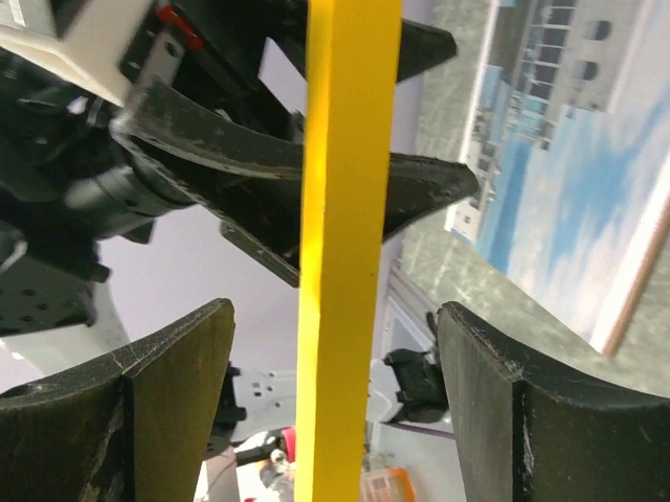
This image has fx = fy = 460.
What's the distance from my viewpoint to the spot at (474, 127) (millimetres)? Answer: In camera coordinates, the spot at (474, 127) has a depth of 592 millimetres.
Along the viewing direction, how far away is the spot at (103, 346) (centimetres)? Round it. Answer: From the viewpoint of this photo, the spot at (103, 346) is 31 centimetres away.
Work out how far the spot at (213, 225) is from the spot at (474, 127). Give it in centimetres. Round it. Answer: The direct distance between the spot at (213, 225) and the spot at (474, 127) works out to 42 centimetres.
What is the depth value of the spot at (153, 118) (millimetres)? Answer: Measured from the camera, the spot at (153, 118) is 134 millimetres away.
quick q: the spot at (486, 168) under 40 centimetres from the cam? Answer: no
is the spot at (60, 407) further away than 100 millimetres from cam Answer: no
